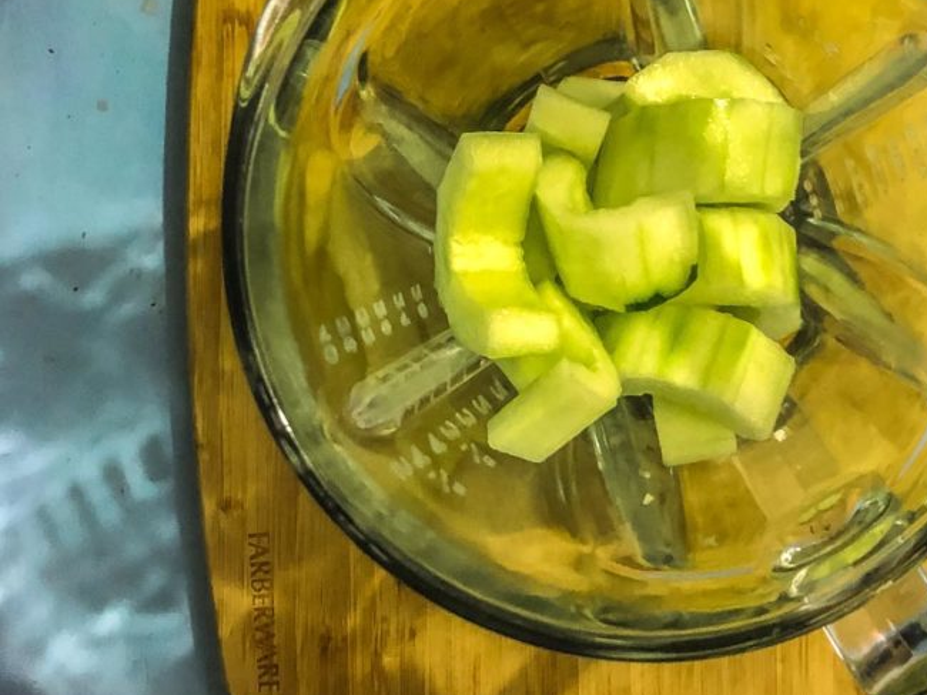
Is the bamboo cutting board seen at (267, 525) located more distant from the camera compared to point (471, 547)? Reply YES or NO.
YES.

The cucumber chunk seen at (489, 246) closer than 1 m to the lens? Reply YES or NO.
YES.

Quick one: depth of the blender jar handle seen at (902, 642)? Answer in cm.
Roughly 54.4 cm.

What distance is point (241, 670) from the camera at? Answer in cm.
Roughly 60.6 cm.

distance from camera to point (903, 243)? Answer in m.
Roughly 0.551 m.

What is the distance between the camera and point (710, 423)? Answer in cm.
Roughly 52.4 cm.

